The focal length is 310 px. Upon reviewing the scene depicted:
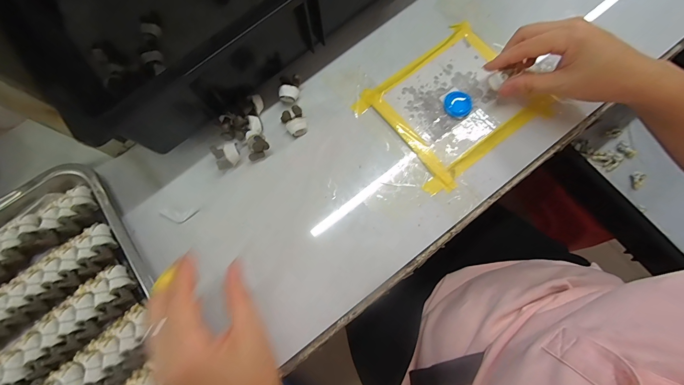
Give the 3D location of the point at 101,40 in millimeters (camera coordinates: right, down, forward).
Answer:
(-270, -171, 348)

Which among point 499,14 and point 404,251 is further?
point 499,14

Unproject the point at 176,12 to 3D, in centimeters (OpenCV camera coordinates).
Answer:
(-19.4, -21.1, 36.2)

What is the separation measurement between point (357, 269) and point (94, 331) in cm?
24.9

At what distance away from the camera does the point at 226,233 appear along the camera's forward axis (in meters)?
0.318

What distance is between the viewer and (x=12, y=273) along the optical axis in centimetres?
30.5

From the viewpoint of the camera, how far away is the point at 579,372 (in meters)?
0.208

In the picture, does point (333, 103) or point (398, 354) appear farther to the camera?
point (398, 354)

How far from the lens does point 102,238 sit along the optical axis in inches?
12.00

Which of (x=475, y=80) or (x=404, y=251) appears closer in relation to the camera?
(x=404, y=251)

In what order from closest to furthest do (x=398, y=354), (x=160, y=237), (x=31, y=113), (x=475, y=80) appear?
(x=31, y=113)
(x=160, y=237)
(x=475, y=80)
(x=398, y=354)

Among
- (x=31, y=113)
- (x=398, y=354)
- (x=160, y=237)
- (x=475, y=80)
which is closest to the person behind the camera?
(x=31, y=113)

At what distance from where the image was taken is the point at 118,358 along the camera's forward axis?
27.2 centimetres

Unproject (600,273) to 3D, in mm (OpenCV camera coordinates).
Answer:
(311, 97, 371)

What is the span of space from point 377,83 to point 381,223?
0.162 metres

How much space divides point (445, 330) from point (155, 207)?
0.354m

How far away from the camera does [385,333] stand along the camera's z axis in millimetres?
454

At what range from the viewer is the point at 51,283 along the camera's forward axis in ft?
0.961

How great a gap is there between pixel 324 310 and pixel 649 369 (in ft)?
0.760

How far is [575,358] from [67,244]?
1.492ft

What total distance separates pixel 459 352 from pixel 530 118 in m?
0.263

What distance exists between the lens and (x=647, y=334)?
0.201 meters

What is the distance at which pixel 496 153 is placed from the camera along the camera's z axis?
0.325 meters
